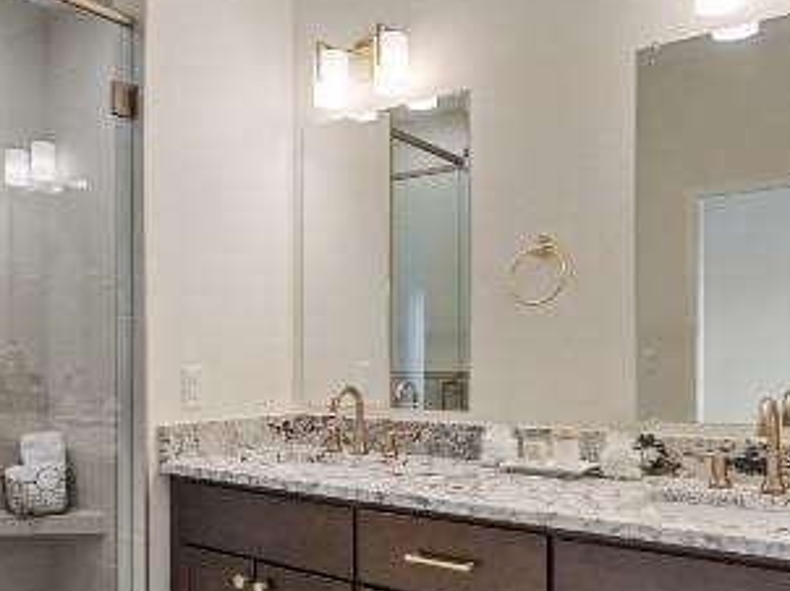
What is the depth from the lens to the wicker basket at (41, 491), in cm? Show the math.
Edges: (2, 490), (71, 490)
Actual span across the line of sight ≈ 18.5 cm
Span in the image = 71 - 2 = 69 px
Focal length ≈ 810 px
Depth = focal length · actual span / span in the image = 810 · 18.5 / 69 = 217.2 cm
